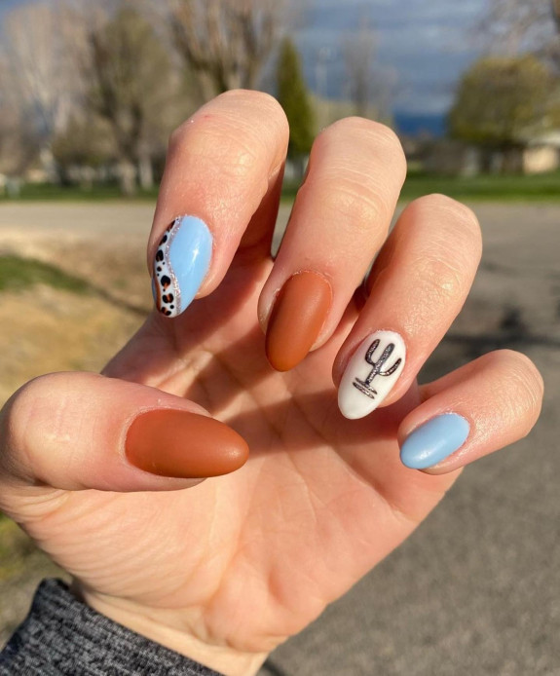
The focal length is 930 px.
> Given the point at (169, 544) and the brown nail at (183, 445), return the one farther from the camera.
The point at (169, 544) is further away.
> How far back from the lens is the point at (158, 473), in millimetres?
Depth: 143 mm.
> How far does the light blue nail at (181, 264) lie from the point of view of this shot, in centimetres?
Looks like 15.6 cm.
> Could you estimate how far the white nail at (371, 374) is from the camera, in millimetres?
It's 160 mm away.
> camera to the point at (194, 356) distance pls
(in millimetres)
Around 198 mm.
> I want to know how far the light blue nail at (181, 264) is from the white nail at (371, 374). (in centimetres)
About 3.7 cm apart.
